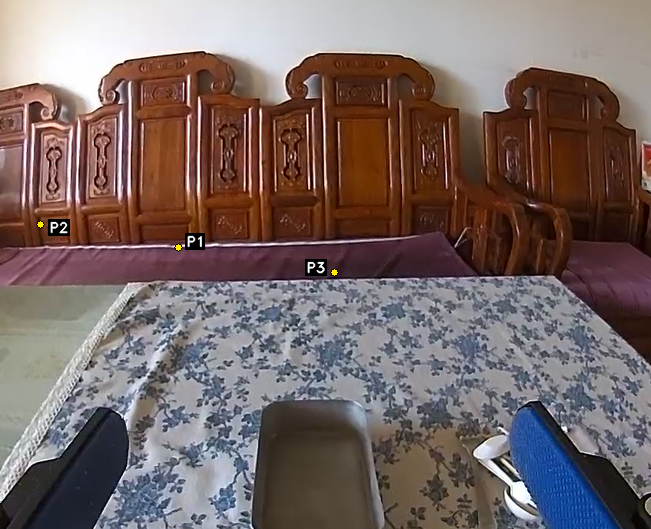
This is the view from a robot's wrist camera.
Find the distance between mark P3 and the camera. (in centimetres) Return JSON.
{"estimate_cm": 136}
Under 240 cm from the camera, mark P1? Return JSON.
{"estimate": true}
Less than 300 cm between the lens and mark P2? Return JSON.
{"estimate": true}
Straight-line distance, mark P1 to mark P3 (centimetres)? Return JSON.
{"estimate_cm": 58}
